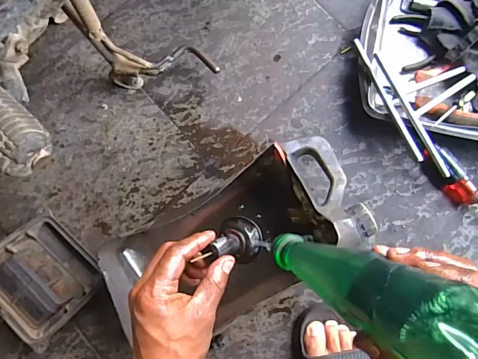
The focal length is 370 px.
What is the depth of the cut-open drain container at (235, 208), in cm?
50.4
